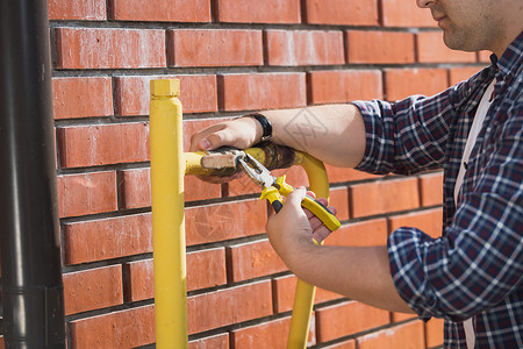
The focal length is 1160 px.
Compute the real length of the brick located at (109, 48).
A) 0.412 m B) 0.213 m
B

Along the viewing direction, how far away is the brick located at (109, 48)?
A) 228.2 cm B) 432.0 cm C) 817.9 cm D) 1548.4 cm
A

